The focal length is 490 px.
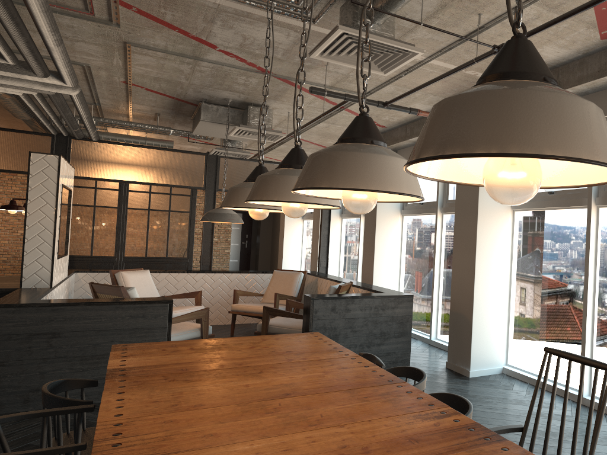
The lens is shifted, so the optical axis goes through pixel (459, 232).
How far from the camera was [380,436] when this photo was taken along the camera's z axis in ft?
5.33

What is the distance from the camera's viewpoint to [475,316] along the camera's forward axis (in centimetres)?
533

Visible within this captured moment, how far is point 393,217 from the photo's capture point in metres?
7.86

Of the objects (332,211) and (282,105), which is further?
(332,211)

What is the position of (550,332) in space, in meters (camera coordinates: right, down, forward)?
(0.94, 1.03, 5.08)

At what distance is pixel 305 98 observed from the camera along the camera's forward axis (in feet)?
19.5

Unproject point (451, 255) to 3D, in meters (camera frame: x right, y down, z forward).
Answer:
(-0.12, 0.32, 6.74)

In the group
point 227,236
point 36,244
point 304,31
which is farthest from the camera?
point 227,236

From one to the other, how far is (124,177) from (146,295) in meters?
2.35

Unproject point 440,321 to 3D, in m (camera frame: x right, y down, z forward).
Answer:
(-0.27, 1.24, 6.89)

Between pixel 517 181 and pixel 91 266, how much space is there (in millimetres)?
9688

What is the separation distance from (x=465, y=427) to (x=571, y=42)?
3.29 metres

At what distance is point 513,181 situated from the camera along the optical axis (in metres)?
0.78

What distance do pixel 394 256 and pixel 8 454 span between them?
635cm

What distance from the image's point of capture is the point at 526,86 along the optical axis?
0.70 metres

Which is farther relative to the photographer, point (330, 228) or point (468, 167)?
point (330, 228)

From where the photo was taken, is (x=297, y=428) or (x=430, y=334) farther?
(x=430, y=334)

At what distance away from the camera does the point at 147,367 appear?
7.60 feet

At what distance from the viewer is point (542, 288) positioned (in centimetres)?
521

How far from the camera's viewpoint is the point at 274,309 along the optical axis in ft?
17.9

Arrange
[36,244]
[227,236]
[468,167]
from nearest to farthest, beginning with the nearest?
[468,167] → [36,244] → [227,236]

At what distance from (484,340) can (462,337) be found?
25cm

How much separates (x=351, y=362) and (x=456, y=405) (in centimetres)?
64
